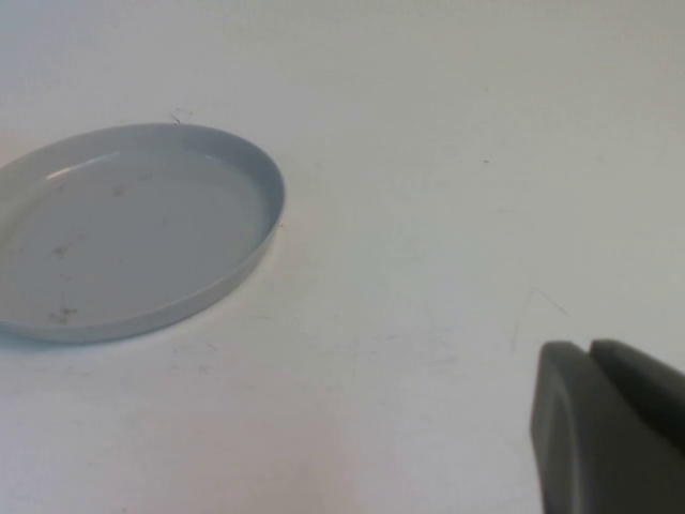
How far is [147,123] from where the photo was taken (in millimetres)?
428

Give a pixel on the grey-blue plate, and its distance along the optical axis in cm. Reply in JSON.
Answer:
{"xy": [128, 224], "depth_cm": 37.7}

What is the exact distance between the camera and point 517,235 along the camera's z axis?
0.366m

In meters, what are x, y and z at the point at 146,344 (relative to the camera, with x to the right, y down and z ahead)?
(-0.090, 0.038, 0.310)

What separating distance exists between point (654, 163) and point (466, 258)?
0.535ft

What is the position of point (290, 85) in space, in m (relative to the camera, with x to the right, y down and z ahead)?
(-0.034, -0.142, 0.511)

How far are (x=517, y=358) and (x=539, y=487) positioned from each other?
65 mm

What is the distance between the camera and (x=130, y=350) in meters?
0.307

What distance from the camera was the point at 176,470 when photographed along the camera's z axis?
25.9cm

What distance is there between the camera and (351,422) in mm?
275

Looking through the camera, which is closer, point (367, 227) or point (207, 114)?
point (367, 227)

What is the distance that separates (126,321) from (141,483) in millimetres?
78

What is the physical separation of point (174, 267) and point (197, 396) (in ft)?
0.288

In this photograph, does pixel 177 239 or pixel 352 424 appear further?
pixel 177 239

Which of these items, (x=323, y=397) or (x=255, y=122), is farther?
(x=255, y=122)

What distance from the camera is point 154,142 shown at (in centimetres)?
43.1

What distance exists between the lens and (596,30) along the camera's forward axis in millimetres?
590

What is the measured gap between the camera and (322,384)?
29.0 cm
